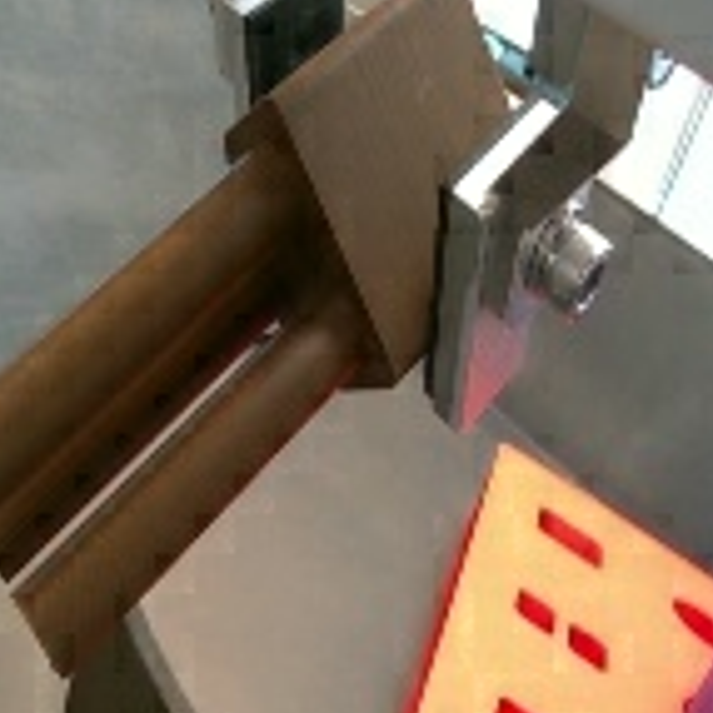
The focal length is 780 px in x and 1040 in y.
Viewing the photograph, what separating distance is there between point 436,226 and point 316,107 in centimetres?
2.3

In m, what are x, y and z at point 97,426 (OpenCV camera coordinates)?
(-0.037, 0.008, 0.110)

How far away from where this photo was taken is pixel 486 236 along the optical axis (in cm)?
10.8

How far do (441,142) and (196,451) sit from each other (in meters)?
0.052

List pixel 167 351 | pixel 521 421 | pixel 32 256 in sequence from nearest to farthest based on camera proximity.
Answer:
pixel 167 351
pixel 32 256
pixel 521 421

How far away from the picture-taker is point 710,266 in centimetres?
54.1

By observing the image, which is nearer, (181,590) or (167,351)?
(167,351)

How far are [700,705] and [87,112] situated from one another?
39.5 cm

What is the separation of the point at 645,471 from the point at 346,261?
19.44 inches

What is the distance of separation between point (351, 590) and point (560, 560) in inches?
4.07

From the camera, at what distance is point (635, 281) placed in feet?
1.858

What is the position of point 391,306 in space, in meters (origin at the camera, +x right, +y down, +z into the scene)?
(0.005, -0.005, 0.118)

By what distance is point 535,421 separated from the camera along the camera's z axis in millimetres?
600

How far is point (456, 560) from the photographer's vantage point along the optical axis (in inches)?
17.16

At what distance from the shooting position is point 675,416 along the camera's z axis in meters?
0.548

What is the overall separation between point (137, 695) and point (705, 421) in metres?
0.440

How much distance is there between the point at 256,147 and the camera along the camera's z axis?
0.117 m

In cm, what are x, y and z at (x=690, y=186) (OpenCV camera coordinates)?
(96.7, -36.6, 229.9)

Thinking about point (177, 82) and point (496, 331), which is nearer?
point (496, 331)

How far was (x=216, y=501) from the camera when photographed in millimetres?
112

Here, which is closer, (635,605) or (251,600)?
(251,600)

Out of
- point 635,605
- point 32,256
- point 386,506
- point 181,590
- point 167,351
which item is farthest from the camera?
point 386,506

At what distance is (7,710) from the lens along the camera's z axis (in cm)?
26.0
